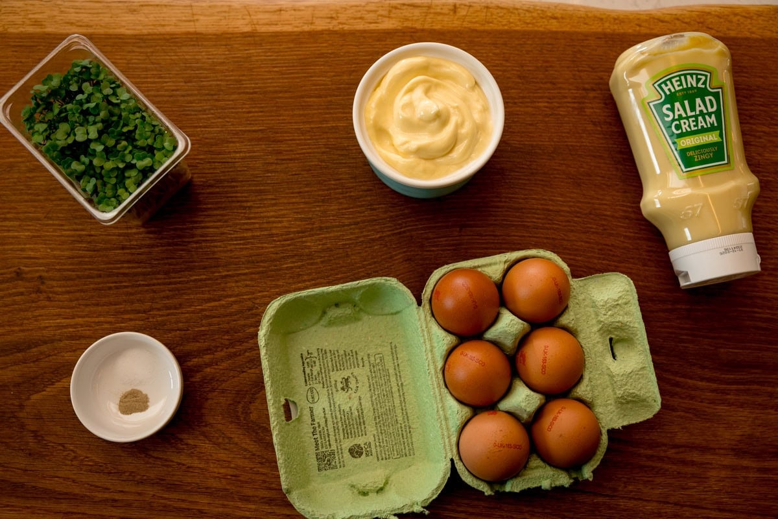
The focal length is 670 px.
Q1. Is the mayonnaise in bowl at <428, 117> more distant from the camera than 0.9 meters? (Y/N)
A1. N

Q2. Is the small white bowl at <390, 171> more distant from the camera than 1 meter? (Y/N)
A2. N

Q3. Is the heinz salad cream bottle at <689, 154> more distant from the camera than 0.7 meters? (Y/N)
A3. N

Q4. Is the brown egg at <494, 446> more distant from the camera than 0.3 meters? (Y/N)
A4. Y

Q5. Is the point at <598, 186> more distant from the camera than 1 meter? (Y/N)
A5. N

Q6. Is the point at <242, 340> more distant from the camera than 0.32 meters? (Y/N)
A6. Y

